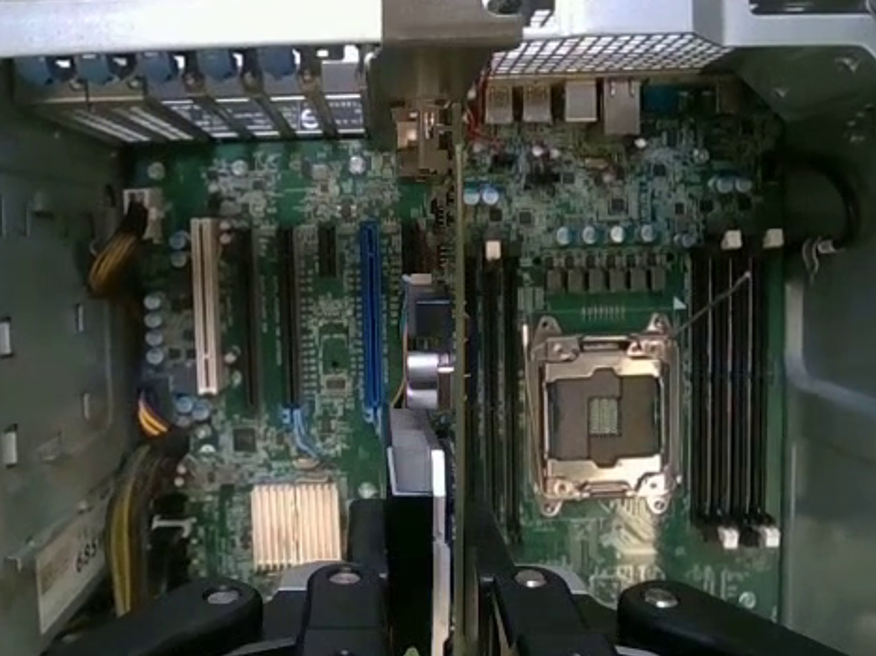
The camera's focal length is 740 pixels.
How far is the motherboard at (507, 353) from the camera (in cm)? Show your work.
Actual span ≈ 31.8 cm
Edges: (140, 360), (778, 348)
Span in pixels = √((778 - 140)² + (360 - 348)²) = 638 px
Depth = focal length · actual span / span in pixels = 740 · 31.8 / 638 = 36.9 cm
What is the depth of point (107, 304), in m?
0.346
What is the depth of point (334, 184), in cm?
36.6
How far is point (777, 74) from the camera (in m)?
0.289
